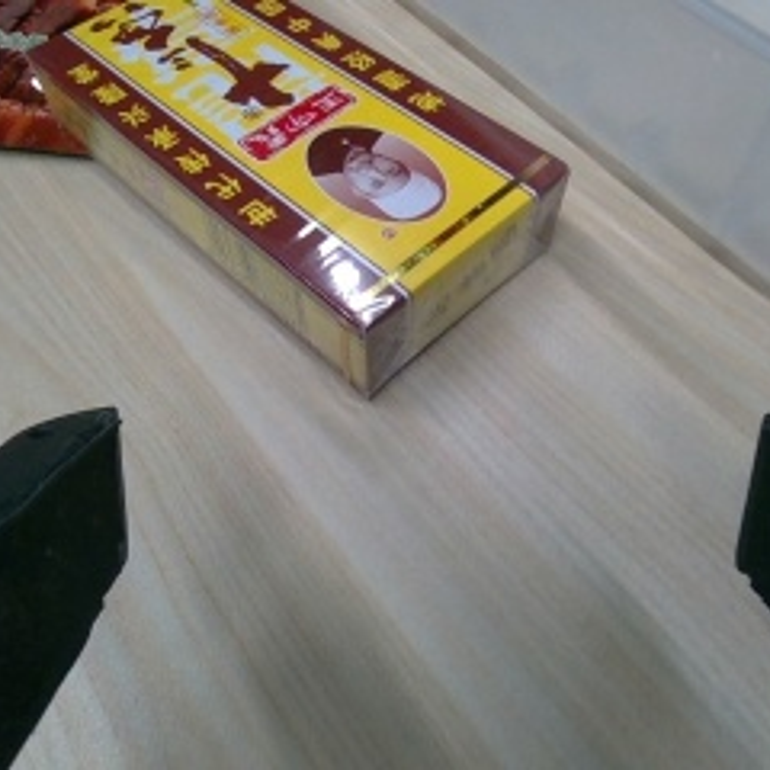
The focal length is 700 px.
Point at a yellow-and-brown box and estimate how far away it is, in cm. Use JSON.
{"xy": [364, 200], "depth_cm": 13.7}
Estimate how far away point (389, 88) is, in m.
0.153
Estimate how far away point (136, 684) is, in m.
0.118
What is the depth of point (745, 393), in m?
0.138
